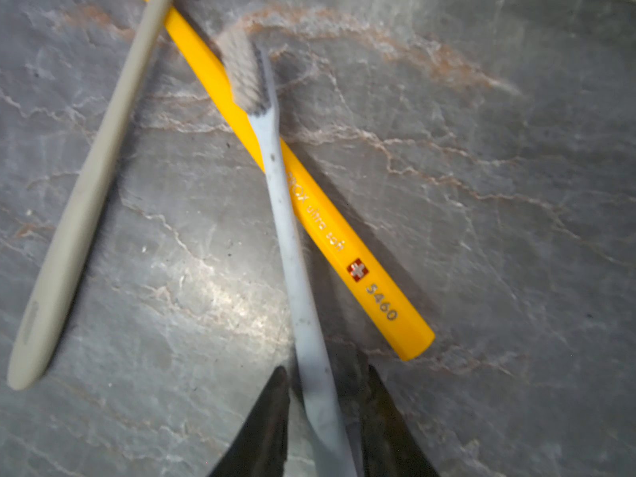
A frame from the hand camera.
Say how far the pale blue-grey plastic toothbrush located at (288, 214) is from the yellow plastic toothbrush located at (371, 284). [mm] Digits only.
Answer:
33
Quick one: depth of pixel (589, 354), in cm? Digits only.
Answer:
8.7
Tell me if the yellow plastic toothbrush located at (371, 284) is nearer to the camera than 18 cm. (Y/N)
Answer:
Y
